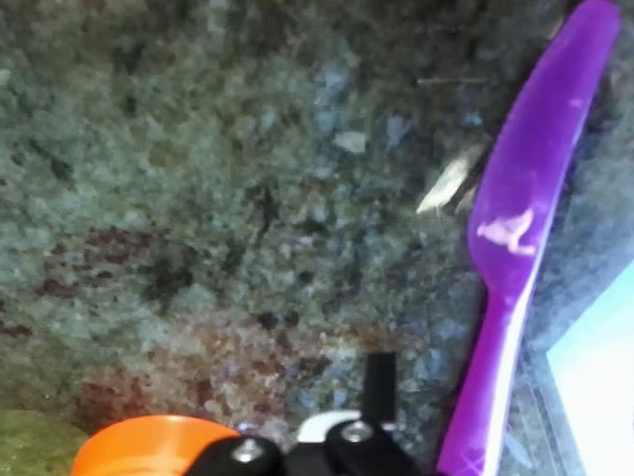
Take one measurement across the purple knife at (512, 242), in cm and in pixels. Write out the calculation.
Actual size: about 2.2 cm
Endpoints: (467, 230), (544, 251)
Apparent size = sqrt((544 - 467)^2 + (251 - 230)^2) = 80 px
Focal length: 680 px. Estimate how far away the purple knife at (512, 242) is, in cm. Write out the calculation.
Distance from the camera = focal length * actual size / apparent size = 680 * 2.2 / 80 = 18.7 cm
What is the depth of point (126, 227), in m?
0.191
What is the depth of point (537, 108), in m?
0.171
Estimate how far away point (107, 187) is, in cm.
18.4
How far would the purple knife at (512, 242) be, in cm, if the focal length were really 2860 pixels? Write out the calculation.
Distance from the camera = focal length * actual size / apparent size = 2860 * 2.2 / 80 = 78.7 cm
